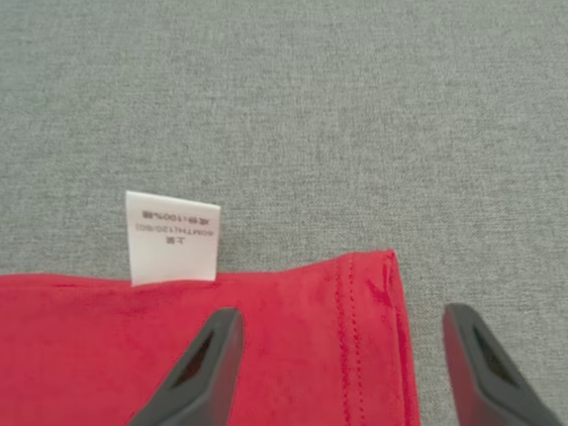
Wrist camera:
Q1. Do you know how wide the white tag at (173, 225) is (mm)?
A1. 26

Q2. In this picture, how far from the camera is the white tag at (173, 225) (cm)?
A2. 14.6

